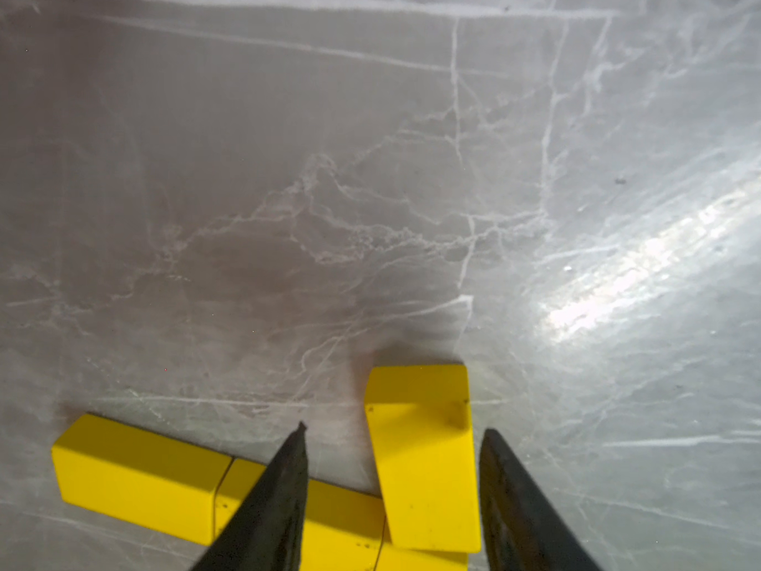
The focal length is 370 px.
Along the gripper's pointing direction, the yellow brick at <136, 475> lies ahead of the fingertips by 1.9 centimetres.
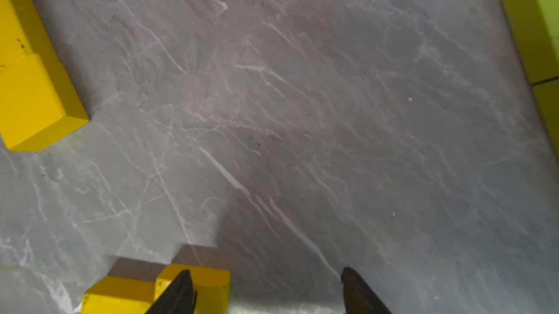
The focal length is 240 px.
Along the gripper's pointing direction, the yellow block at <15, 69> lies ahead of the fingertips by 4.5 centimetres.
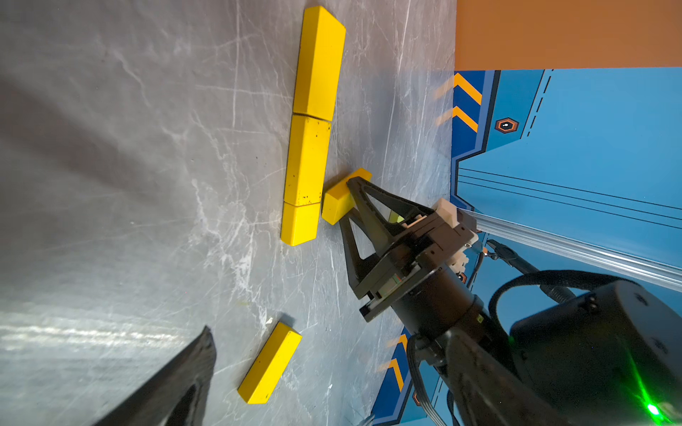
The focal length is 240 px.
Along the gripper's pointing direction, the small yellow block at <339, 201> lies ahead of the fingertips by 13.7 centimetres.
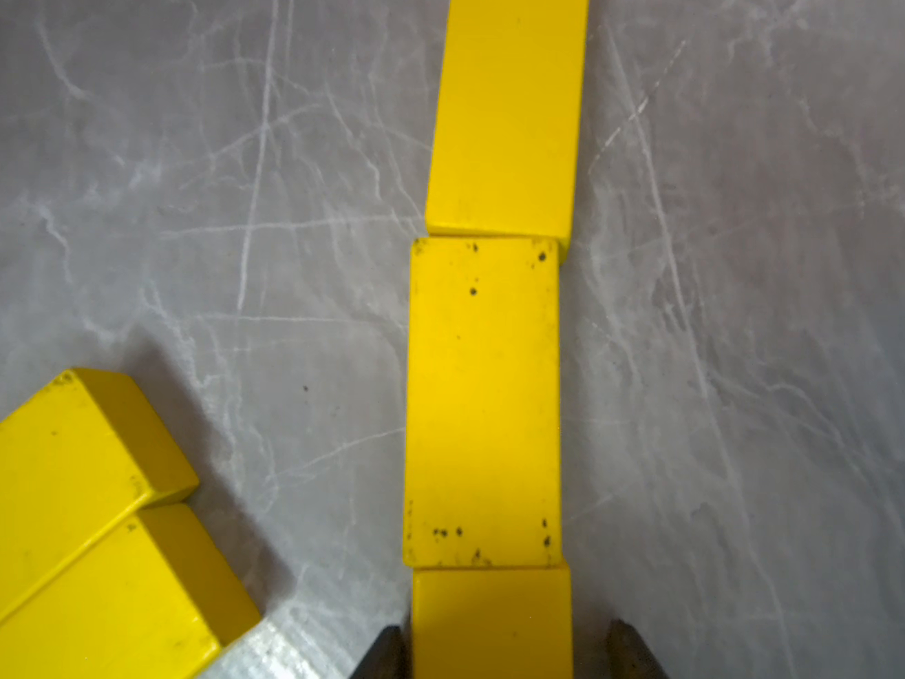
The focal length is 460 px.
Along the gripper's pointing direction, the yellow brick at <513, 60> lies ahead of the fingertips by 5.9 centimetres.
